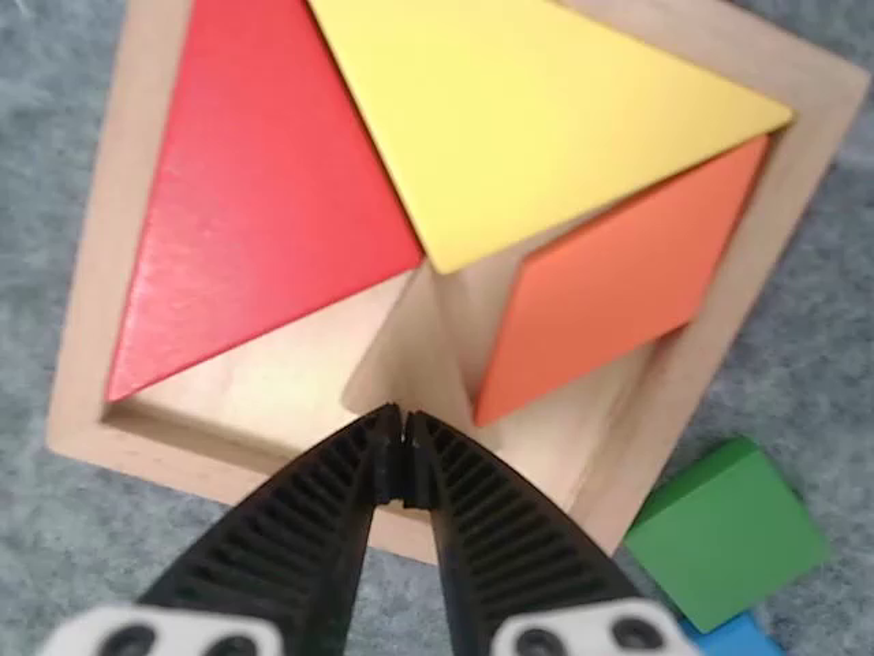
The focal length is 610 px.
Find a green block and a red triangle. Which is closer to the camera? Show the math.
Green block: at (724, 535), depth ≈ 13.7 cm
Red triangle: at (261, 205), depth ≈ 11.1 cm
Depths: 11.1 < 13.7
Closer: red triangle
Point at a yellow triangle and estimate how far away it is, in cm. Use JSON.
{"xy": [533, 111], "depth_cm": 10.8}
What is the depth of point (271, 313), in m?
0.117
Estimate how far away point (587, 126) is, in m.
0.109
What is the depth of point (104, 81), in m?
0.112
